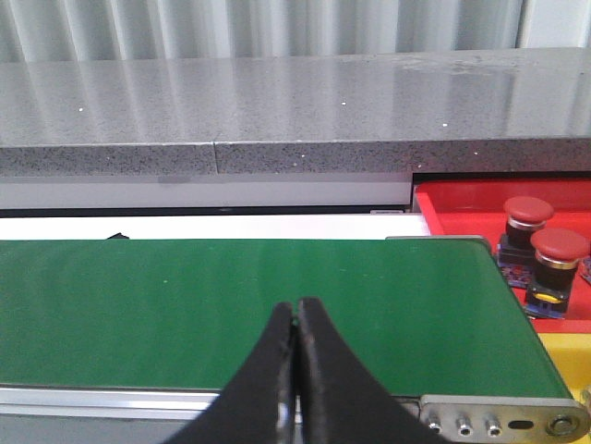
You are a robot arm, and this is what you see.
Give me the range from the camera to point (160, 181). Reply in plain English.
I'd estimate 53.9 cm.

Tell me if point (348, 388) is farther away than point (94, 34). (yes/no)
no

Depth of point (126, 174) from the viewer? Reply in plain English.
Maybe 52.8 cm.

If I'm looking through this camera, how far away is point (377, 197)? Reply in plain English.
Roughly 53.8 cm.

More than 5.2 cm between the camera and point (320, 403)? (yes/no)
yes

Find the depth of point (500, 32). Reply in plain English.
Depth: 101.2 cm.

